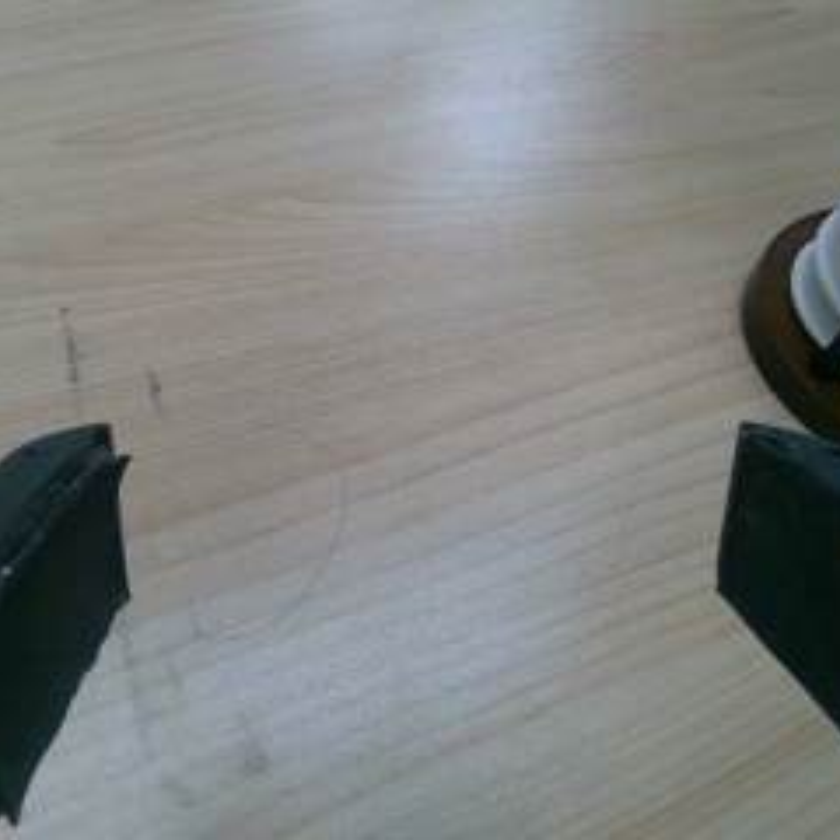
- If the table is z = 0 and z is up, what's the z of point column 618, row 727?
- Its height is 0.0 inches.
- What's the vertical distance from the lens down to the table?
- It's 6.9 inches up.
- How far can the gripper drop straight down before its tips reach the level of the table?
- The tips are 3.0 inches up.
